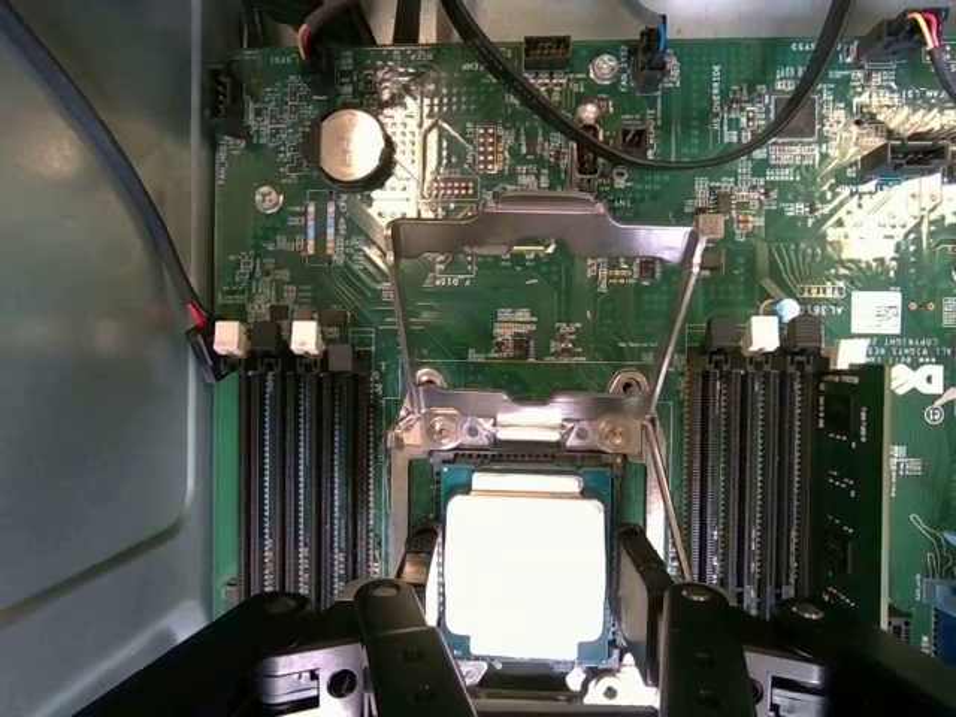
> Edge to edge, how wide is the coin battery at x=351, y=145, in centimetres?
2.1 cm
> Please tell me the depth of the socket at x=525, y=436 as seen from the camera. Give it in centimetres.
15.7 cm
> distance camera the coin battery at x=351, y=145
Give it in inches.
6.3 in
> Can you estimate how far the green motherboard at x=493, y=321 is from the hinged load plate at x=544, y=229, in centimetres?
5.4 cm
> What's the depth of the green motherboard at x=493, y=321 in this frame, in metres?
0.164 m
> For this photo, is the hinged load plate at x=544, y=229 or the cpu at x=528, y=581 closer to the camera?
The hinged load plate
